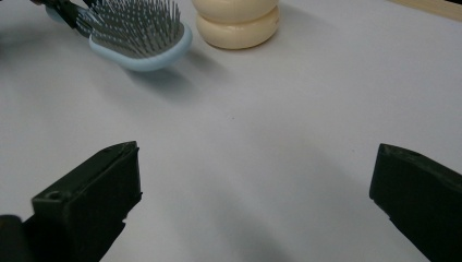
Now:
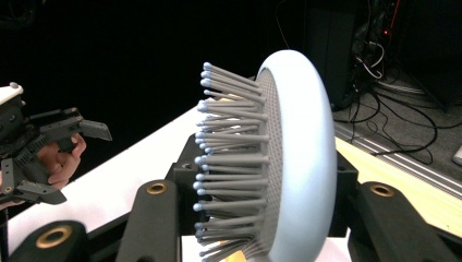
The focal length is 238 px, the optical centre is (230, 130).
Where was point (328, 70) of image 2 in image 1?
out of view
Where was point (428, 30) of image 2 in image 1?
out of view
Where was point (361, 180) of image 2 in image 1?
out of view
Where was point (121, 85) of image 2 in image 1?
out of view
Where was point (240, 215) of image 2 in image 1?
moved
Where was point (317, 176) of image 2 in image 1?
moved
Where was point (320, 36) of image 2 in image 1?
out of view
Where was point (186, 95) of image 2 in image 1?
out of view
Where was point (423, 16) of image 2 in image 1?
out of view
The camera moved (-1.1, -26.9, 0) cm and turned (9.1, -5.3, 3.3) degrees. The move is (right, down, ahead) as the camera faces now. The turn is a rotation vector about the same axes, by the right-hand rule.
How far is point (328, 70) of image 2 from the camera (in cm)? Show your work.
In image 1: out of view, so can't triangulate
Estimated depth ≈ 134.7 cm
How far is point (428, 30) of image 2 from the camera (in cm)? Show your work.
In image 1: out of view, so can't triangulate
Estimated depth ≈ 122.5 cm
